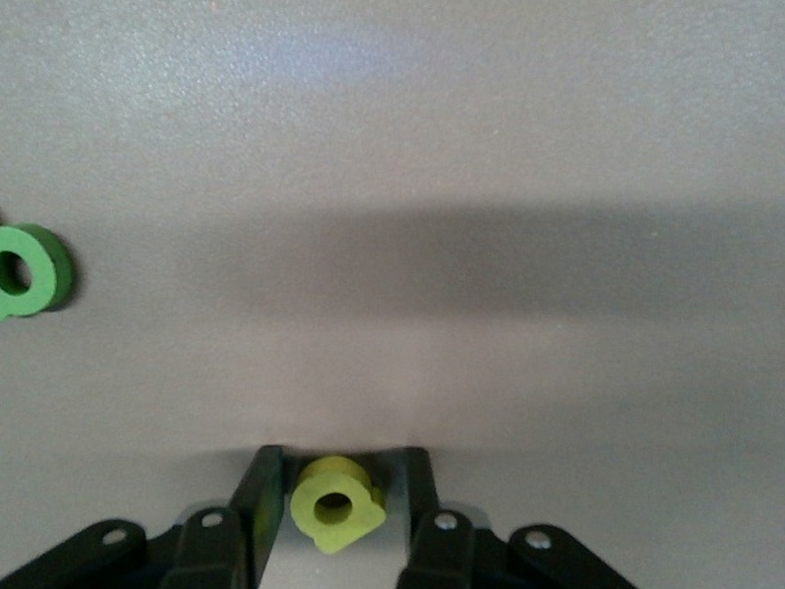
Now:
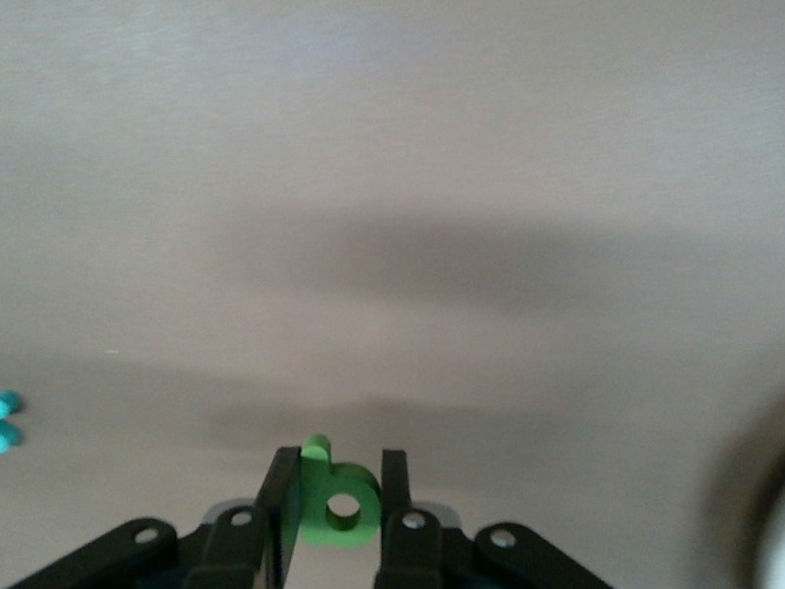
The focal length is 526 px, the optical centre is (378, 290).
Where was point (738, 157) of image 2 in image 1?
out of view
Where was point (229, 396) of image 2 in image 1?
[30, 166]
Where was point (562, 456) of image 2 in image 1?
[570, 192]
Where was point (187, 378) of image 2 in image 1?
out of view
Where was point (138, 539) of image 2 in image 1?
on the gripper
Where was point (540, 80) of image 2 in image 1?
out of view
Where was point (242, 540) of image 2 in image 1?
on the gripper
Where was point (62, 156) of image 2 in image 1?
out of view
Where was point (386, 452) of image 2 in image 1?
on the gripper
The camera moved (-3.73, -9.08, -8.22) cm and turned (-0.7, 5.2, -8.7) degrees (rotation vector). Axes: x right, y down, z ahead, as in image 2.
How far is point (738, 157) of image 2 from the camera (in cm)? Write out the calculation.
Match in image 1: out of view, so can't triangulate
Estimated depth: about 19.3 cm
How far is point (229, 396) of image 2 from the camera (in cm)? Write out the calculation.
Match in image 1: (30, 166)
Lens distortion: small
Without the rotation = (30, 166) rotated by (0.7, -5.2, 8.7) degrees = (-19, 92)
Disparity in y = 92 - 396 = -304 px
Pixels from centre = 92 - 290 = -198 px
Depth = (focal length * move down - pixels from centre * move ahead) / disparity = (526 * (-9.08) - (-198) * (-8.22)) / (-304) = (-4776.08 - 1627.56) / (-304) = -6403.64 / (-304) = 21.1 cm
